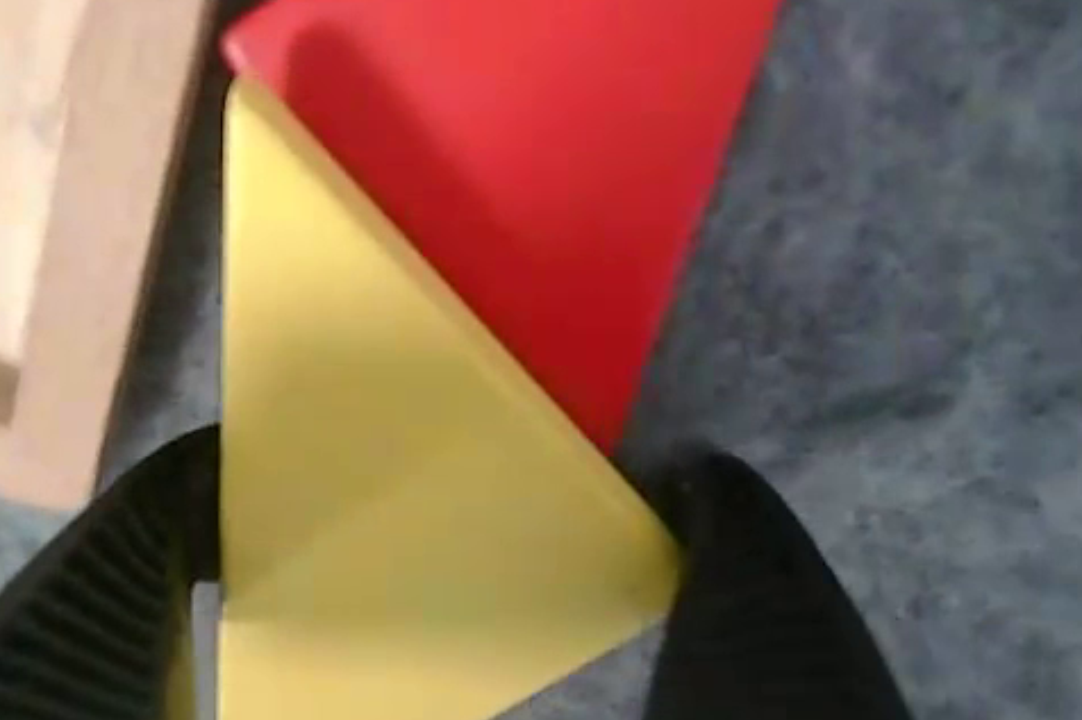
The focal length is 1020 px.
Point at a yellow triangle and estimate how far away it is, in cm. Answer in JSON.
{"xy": [439, 553], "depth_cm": 11.0}
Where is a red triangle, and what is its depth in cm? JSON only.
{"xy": [526, 60], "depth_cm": 9.6}
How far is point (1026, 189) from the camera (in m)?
0.11
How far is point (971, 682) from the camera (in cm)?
13.4
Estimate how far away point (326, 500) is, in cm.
10.8
